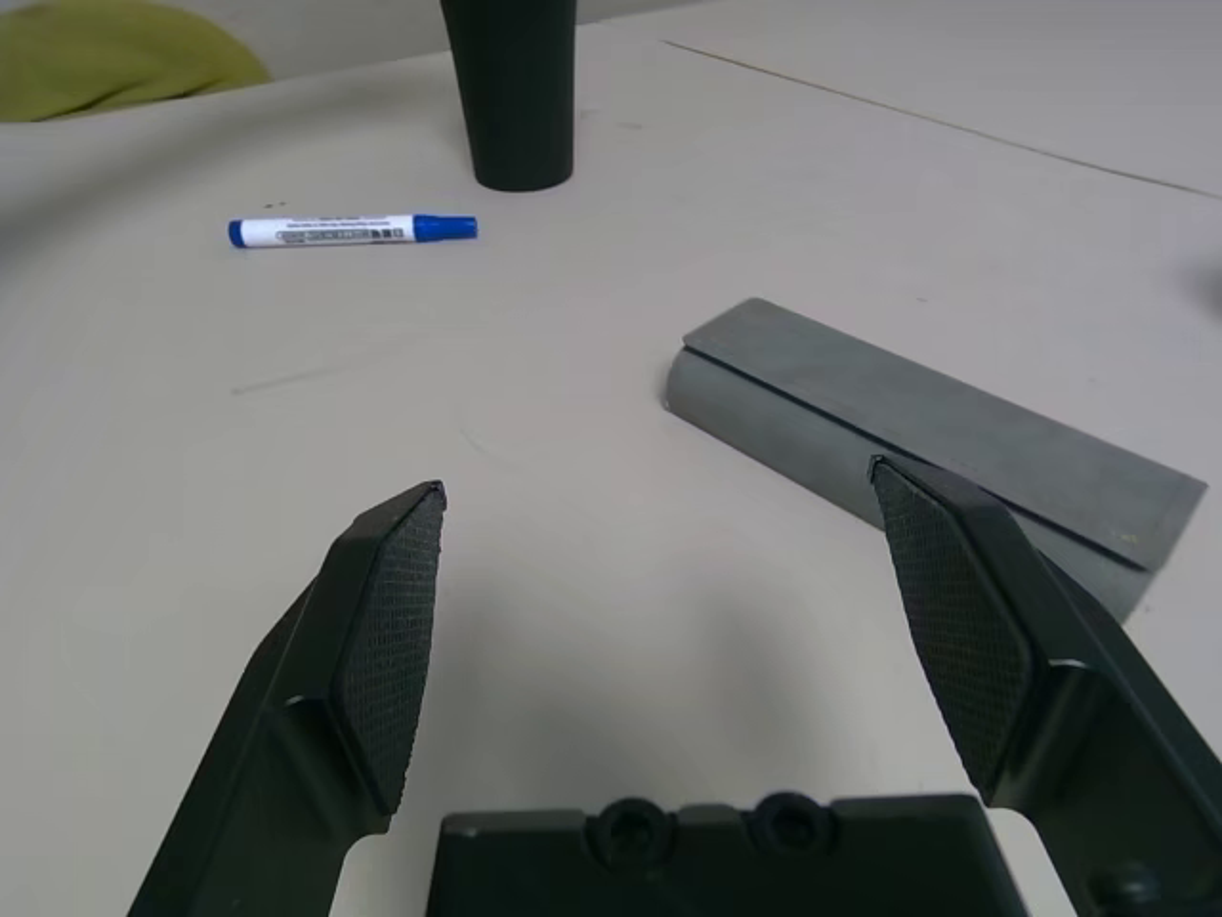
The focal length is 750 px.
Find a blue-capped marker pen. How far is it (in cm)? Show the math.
Position in the image: (413, 228)
Endpoints: (228, 233), (476, 227)
Size in the image = √((476 - 228)² + (233 - 227)²) = 248 px
True size ≈ 11.8 cm
Distance from the camera = focal length · true size / size in the image = 750 · 11.8 / 248 = 35.7 cm
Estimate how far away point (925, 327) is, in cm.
31.2
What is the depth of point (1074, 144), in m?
0.473
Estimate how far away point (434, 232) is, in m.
0.368
